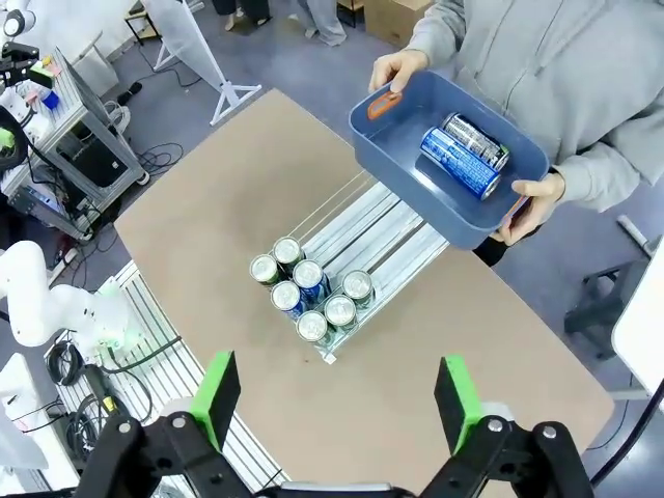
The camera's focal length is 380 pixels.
pixel (x=73, y=443) or pixel (x=575, y=43) in front - Pixel (x=575, y=43).
pixel (x=112, y=378) or pixel (x=118, y=86) in front - Pixel (x=112, y=378).
pixel (x=227, y=108) or pixel (x=407, y=358) in front - Pixel (x=407, y=358).
